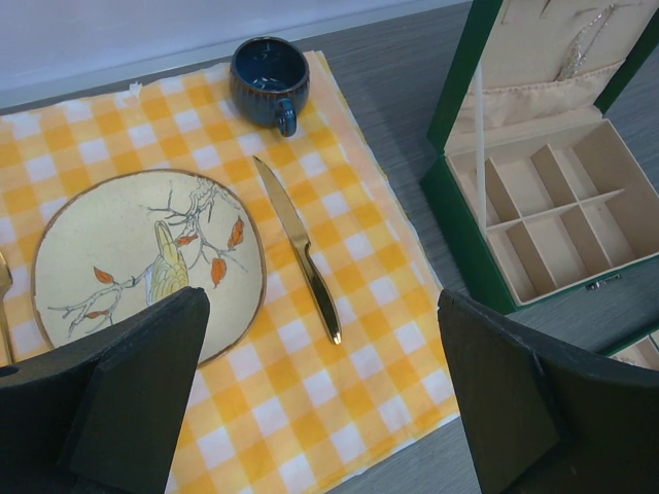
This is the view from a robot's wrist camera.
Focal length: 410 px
Is the plate @ (x=125, y=248) lost if only the right half of the frame is kept?
yes
Should the camera swing right or left to bring the plate @ (x=125, y=248) toward the centre of the view?
left
